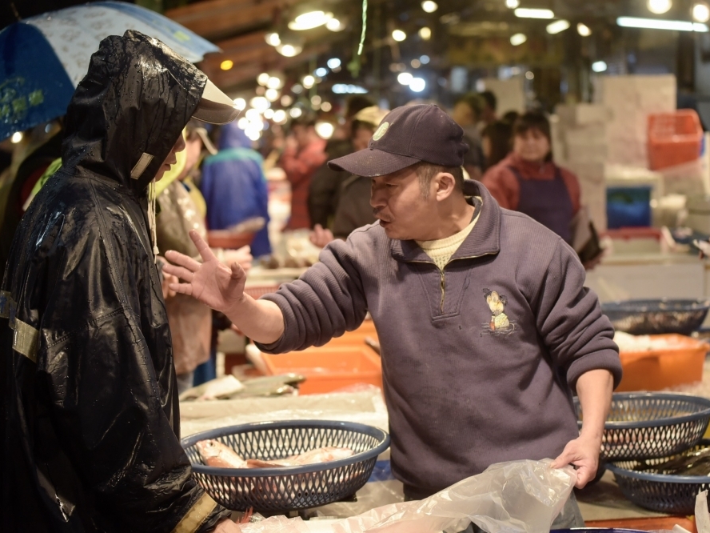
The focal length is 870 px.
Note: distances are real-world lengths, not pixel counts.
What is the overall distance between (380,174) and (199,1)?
8.96m

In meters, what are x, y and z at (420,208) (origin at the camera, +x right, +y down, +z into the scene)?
(0.21, -0.18, 2.75)

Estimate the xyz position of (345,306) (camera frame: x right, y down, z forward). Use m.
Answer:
(-0.03, 0.14, 2.95)

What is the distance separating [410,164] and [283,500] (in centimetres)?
110

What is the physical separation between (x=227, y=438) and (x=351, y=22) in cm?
1407

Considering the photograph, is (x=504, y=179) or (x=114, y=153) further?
(x=504, y=179)

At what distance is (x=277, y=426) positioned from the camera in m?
3.12

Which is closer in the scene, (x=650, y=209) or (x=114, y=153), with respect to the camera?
(x=114, y=153)

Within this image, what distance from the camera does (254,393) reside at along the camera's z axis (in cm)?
406

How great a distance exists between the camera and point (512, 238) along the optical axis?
274 cm

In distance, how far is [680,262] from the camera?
8.84m

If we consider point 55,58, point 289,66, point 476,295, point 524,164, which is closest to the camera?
point 476,295

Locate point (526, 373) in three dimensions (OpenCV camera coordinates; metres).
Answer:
(0.53, 0.33, 2.65)

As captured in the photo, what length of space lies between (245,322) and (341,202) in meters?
3.34

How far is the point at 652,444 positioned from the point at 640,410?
21.7 inches

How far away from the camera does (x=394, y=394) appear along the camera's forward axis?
2.79 metres

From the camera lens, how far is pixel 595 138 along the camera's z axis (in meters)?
10.8

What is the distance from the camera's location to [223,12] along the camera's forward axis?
34.8ft

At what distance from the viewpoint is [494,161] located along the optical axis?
8.84m

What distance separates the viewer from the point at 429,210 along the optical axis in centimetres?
276

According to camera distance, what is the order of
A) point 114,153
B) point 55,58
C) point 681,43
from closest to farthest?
point 114,153, point 55,58, point 681,43

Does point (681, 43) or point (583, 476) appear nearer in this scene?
point (583, 476)

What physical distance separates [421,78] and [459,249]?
2575 centimetres
